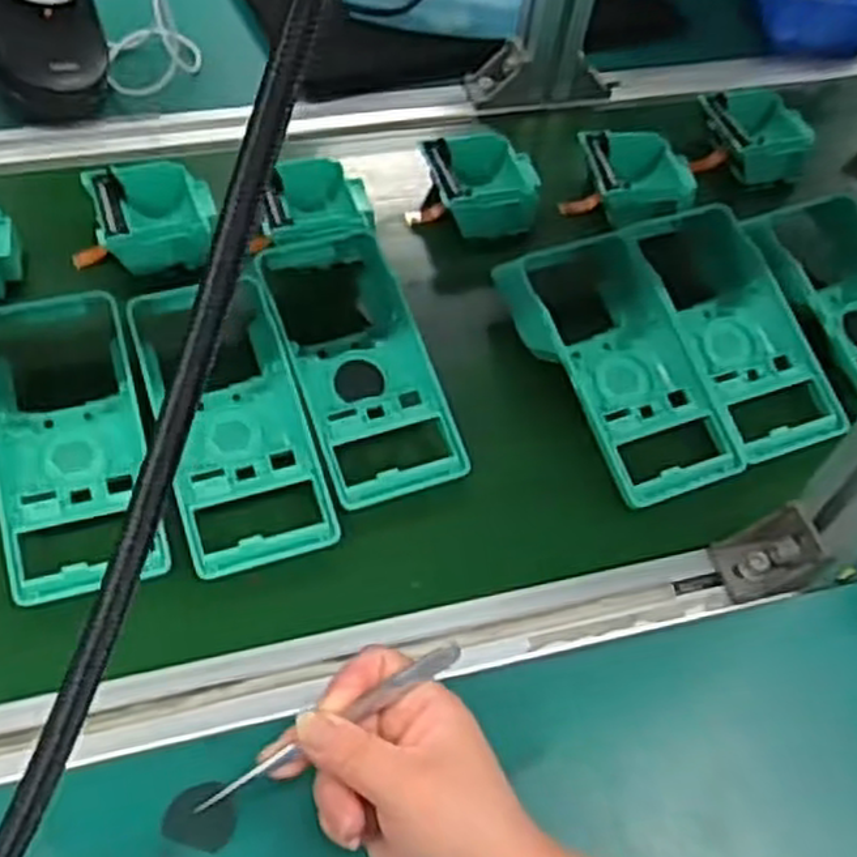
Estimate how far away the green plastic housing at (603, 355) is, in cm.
58.6
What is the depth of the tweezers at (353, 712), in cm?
39.5
